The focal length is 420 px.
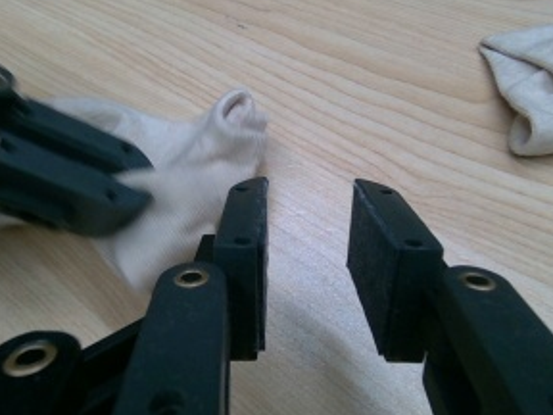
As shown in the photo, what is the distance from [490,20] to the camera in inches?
8.77

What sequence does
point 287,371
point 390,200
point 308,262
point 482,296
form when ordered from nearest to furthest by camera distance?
point 482,296, point 390,200, point 287,371, point 308,262

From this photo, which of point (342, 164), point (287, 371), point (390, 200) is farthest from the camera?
point (342, 164)

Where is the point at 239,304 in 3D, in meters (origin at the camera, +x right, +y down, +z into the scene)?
(-0.007, 0.017, 0.075)

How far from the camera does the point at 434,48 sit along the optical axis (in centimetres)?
20.9

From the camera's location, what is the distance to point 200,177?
13.3 cm

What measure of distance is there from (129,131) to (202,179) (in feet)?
0.184

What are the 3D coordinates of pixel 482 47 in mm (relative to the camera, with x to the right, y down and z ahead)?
(102, -80, 205)

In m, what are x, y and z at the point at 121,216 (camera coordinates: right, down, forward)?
(-0.037, 0.002, 0.099)

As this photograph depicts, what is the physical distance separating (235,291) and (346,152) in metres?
0.106

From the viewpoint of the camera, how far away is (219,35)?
22.4 cm

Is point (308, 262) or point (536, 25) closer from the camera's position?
point (308, 262)

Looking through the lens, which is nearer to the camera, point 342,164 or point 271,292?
point 271,292

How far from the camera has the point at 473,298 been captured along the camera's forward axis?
65 millimetres

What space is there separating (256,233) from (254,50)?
0.162 meters

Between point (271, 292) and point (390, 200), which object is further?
point (271, 292)

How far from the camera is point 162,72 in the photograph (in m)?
0.207

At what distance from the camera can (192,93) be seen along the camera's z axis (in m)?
0.195

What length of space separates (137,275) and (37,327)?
0.052m

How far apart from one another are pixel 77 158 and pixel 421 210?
0.112 meters

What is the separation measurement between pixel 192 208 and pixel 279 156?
2.29 inches

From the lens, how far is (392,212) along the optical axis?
87 mm

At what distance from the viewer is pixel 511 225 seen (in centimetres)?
14.4
